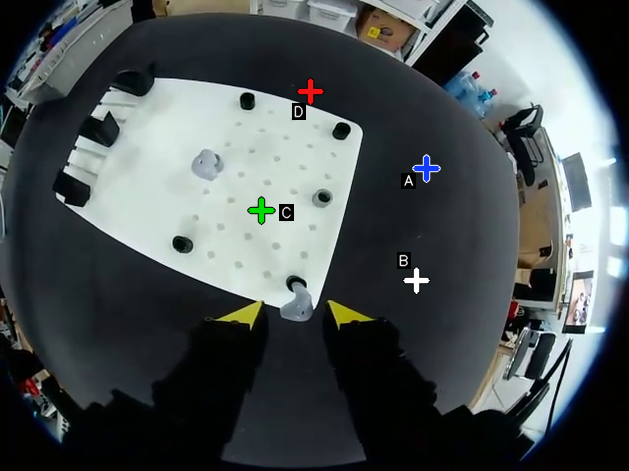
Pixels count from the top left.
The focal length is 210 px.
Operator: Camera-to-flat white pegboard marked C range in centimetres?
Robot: Maybe 14.0 centimetres.
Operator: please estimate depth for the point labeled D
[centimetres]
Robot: Roughly 16.3 centimetres from the viewpoint.
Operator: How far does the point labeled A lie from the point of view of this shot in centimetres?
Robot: It's about 17.8 centimetres away.
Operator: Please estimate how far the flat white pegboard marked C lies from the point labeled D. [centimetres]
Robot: Roughly 12.3 centimetres.
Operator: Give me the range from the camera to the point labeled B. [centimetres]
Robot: Estimated at 16.2 centimetres.
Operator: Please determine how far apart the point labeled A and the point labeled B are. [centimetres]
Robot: Roughly 11.2 centimetres in a straight line.
